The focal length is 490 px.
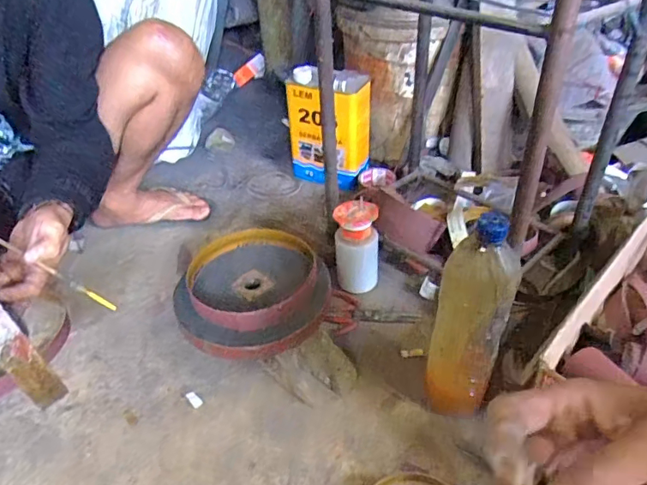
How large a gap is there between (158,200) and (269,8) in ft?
2.194

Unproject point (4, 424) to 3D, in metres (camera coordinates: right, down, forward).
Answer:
(-0.435, 0.249, 0.707)

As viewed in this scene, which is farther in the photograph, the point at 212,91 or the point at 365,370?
the point at 212,91

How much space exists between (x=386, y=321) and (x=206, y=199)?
53.9 centimetres

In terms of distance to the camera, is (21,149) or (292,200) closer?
(21,149)

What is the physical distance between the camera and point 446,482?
59.8cm

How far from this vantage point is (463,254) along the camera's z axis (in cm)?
52.3

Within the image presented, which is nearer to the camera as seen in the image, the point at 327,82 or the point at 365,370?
the point at 365,370

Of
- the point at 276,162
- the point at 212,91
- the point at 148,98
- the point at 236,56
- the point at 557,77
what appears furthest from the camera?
the point at 236,56

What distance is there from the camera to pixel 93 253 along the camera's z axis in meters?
0.967

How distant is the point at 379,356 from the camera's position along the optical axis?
0.769 metres

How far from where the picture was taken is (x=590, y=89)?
104.5 centimetres

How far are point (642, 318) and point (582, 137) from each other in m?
0.604

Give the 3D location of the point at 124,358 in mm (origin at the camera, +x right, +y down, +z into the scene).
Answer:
(-310, 182, 796)

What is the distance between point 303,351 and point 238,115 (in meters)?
0.948

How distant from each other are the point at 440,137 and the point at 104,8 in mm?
949

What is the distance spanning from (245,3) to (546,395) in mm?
1649

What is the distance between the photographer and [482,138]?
1193mm

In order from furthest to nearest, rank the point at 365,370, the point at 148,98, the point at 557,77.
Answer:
the point at 557,77
the point at 148,98
the point at 365,370

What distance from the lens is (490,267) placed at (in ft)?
1.708

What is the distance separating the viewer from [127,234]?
3.385 feet

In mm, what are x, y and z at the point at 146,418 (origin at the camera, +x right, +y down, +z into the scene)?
(-246, 247, 710)

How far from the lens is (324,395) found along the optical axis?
0.704 m
